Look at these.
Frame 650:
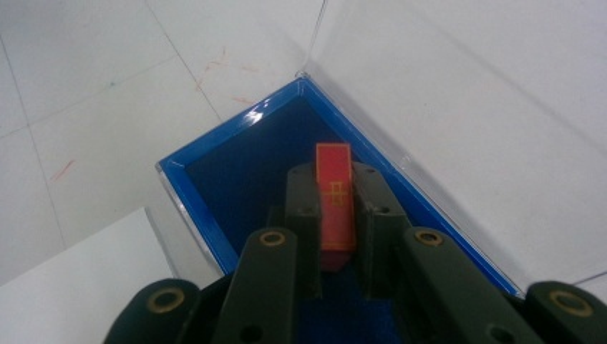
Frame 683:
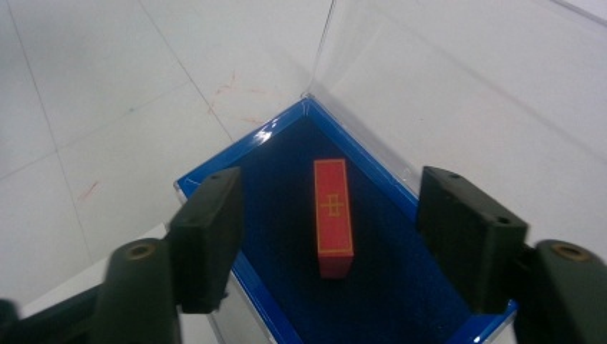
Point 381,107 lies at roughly 18 centimetres from the camera.
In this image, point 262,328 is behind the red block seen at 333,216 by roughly 4 centimetres.
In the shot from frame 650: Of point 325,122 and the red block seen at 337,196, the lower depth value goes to the red block seen at 337,196.
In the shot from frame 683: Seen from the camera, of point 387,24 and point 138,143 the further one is point 387,24.
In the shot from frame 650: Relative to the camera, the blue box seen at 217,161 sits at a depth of 14 centimetres.
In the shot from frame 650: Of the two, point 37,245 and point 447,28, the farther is point 447,28.
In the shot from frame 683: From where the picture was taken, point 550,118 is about 17 centimetres away.
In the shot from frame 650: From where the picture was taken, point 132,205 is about 15 centimetres away.
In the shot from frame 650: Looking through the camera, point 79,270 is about 14 centimetres away.
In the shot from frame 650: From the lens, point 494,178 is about 15 centimetres away.
